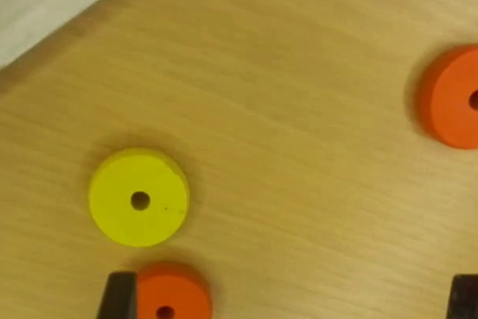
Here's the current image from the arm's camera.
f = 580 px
Q: Before I do anything, I need to know how wide the yellow token at (138, 197) is. Give it in centimeters. Tell me briefly.
A: I'd say 3.6 cm.
Q: Distance of the round orange token at (472, 88) relative to the yellow token at (138, 197)? Give it in centimeters. Tell me briefly.
A: approx 12.4 cm
